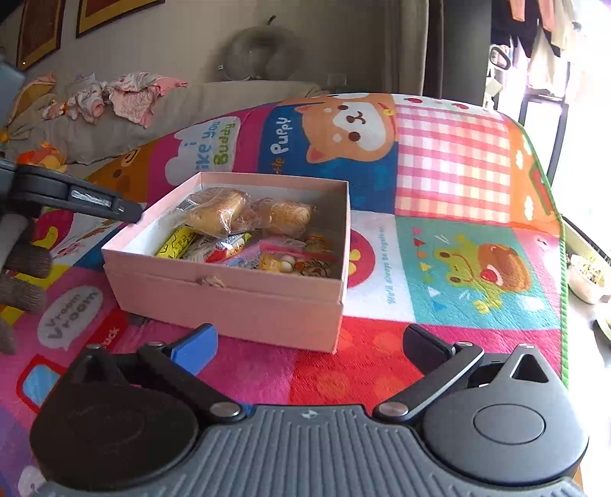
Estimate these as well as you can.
For this image, determine the depth of pixel (377,184). In mm, please. Return JSON.
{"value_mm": 378}
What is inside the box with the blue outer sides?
The box's sides are pink; it holds packaged snacks.
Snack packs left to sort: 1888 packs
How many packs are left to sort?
There are 1888 packs left to sort.
What distance is pixel (302,171) from the camera at in mm? Return JSON.
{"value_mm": 386}
Is the cartoon play mat at (458,244) at less than 140 mm from the camera? Return JSON.
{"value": false}
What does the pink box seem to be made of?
It seems to be made of cardboard.
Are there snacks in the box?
Yes, the box holds several packaged snacks.
Answer this for the image: pixel (132,195) closer to the camera than pixel (124,102)? Return JSON.
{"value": true}
